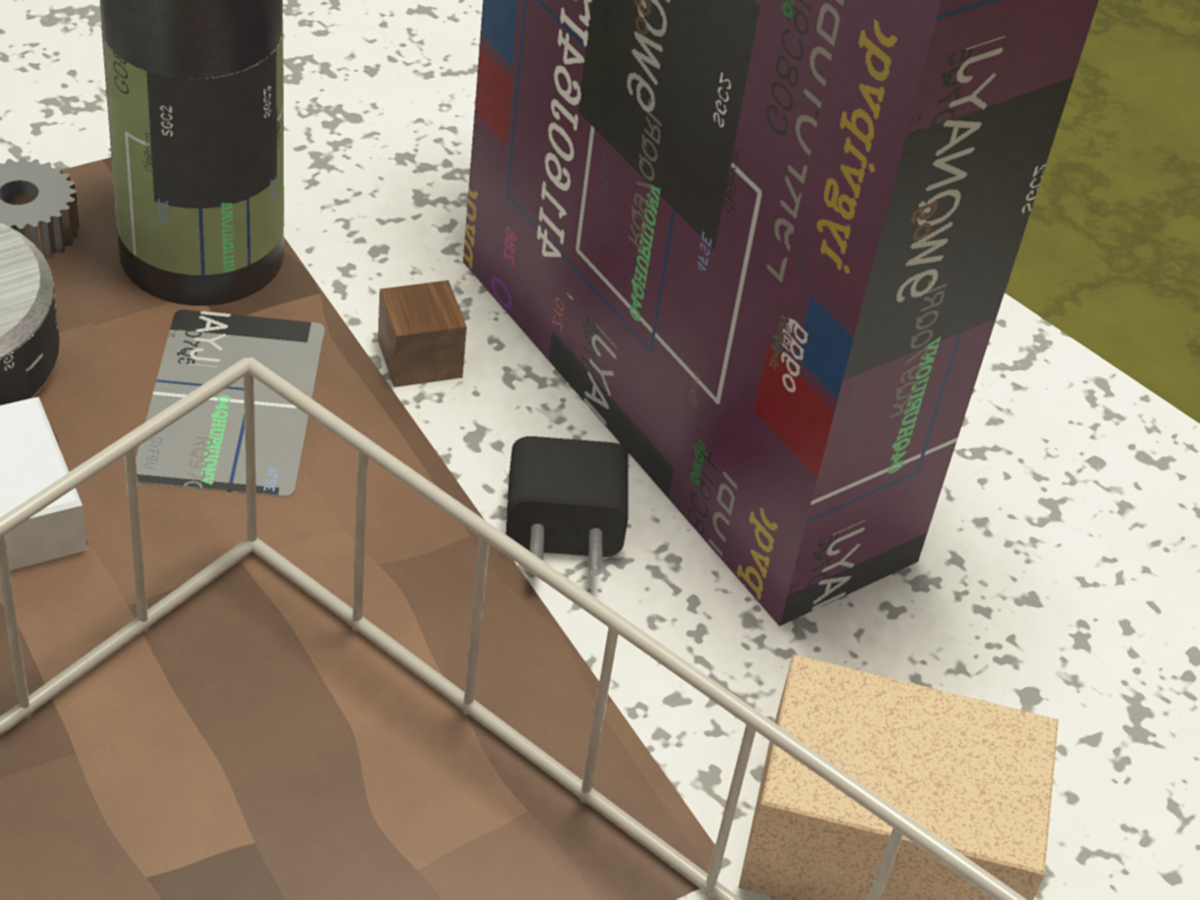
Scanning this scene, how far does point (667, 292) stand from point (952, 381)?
96mm

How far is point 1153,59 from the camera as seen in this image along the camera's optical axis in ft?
7.221

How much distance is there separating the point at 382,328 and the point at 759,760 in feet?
0.697

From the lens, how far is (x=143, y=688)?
636mm

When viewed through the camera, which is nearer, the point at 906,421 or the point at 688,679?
the point at 688,679

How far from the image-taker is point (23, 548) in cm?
65.7

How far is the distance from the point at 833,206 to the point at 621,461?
0.145 meters

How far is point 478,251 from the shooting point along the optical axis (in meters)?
0.774

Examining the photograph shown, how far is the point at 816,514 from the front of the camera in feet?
2.113

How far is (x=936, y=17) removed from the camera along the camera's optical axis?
513 mm

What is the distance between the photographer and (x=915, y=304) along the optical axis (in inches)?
23.45

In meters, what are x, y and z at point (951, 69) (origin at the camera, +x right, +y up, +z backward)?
(0.089, 0.096, -0.531)

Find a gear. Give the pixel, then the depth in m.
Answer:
(39, 204), 0.761 m

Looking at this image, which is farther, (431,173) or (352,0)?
(352,0)

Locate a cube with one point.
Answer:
(421, 333)

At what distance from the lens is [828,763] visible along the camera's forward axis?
21.17 inches

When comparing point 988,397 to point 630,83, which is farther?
point 988,397

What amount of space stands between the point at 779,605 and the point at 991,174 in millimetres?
169

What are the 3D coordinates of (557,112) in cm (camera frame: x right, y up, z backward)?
(-1.4, 11.1, -68.9)
